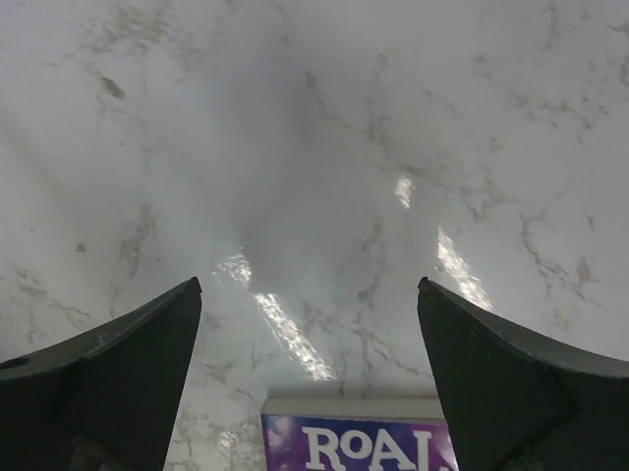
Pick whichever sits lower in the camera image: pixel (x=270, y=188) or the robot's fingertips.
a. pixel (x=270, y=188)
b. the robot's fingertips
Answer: b.
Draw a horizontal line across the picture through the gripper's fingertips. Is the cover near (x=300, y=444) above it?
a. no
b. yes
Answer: a.
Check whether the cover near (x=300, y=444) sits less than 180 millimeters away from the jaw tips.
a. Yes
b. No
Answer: a.
